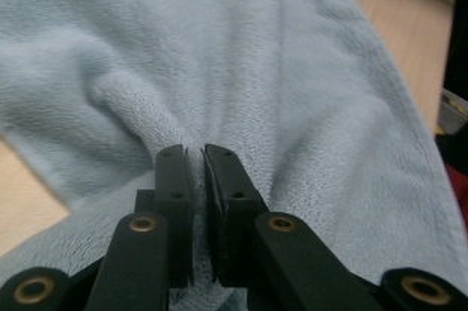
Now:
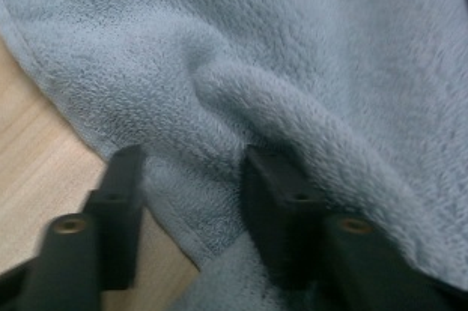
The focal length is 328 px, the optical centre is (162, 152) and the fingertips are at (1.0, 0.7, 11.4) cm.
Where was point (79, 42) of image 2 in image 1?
out of view
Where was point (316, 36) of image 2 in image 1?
[183, 44]
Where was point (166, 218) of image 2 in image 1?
[58, 189]
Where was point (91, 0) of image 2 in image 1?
[9, 21]
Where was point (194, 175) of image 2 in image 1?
[83, 157]
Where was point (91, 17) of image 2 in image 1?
[8, 34]
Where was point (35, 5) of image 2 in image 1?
out of view
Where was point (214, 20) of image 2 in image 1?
[111, 40]
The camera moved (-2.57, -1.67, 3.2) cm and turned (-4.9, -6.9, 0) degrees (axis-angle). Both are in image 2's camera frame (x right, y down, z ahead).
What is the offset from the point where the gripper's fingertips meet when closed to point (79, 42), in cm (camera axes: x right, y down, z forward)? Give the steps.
In image 1: out of view, so can't triangulate
Estimated depth ~ 10.5 cm
Right of the camera = (x - centre x) * depth / focal length = (79 - 162) * 10.5 / 328 = -2.7 cm
Down from the camera = (y - centre y) * depth / focal length = (42 - 152) * 10.5 / 328 = -3.5 cm
Offset = (right, down, depth) - fingertips = (-2.7, -3.5, 10.5) - (1.0, 0.7, 11.4) = (-3.7, -4.2, -0.9) cm
Would closing now pinch that exact spot? no
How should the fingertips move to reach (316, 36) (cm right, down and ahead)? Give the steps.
In image 1: (183, 44)
Lens distortion: small
With the camera's turn undone = (183, 44) rotated by (4.9, 6.9, 0) degrees = (225, 10)
Shift in x = 225 - 316 = -91 px
Pixels from centre = 225 - 162 = 63 px
Depth = (focal length * move right - pixels from centre * move ahead) / shift = (328 * (-2.57) - 63 * 3.2) / (-91) = (-842.96 - 201.6) / (-91) = -1044.56 / (-91) = 11.5 cm
Right of the camera = (x - centre x) * depth / focal length = (316 - 162) * 11.5 / 328 = 5.4 cm
Down from the camera = (y - centre y) * depth / focal length = (36 - 152) * 11.5 / 328 = -4.1 cm
Offset = (right, down, depth) - fingertips = (5.4, -4.1, 11.5) - (1.0, 0.7, 11.4) = (4.4, -4.8, 0.1) cm
Would closing now pinch that exact spot? no
